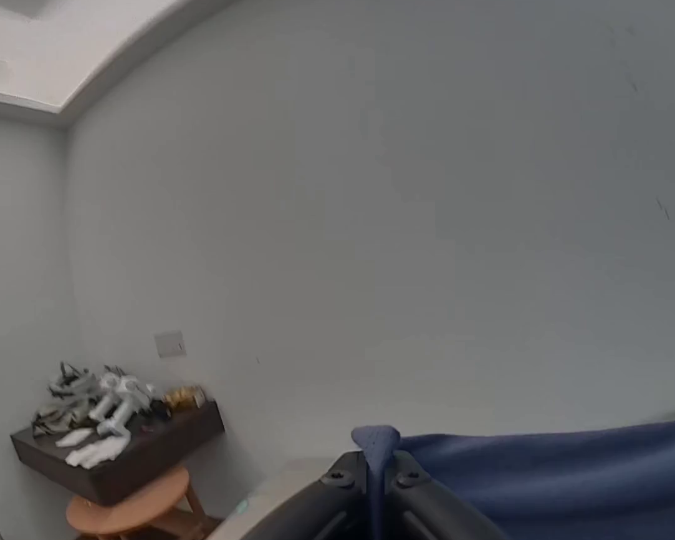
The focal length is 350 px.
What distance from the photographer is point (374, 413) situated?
1033 mm

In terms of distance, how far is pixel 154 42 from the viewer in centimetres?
127.7

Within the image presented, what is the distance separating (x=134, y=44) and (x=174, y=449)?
5.467 feet

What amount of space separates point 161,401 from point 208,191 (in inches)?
29.82

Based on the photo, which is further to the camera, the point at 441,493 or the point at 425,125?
the point at 425,125

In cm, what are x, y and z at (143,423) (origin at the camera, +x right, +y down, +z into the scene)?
(-68.1, 50.3, 103.1)

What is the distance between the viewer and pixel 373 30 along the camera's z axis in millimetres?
982

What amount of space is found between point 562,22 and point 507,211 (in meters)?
0.66

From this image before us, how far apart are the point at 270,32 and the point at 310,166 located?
1.911 feet

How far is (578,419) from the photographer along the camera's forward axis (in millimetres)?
803

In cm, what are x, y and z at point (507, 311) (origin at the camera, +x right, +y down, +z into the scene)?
(45.8, 10.8, 88.0)

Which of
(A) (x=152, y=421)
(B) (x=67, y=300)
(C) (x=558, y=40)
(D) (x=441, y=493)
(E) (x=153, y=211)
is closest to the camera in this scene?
(D) (x=441, y=493)

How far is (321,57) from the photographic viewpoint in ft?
3.44

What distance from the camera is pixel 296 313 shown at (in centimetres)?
111.2

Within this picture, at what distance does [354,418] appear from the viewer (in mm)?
1059

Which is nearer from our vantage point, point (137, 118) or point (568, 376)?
point (568, 376)

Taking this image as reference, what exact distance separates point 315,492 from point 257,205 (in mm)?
1130

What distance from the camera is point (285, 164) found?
3.622 ft

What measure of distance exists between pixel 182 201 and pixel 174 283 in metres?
0.31

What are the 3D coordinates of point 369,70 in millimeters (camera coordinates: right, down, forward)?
(84, -621, 992)

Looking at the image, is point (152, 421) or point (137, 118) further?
point (137, 118)

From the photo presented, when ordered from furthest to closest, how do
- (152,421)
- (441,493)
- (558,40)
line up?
(152,421) > (558,40) > (441,493)

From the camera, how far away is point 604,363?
775 millimetres
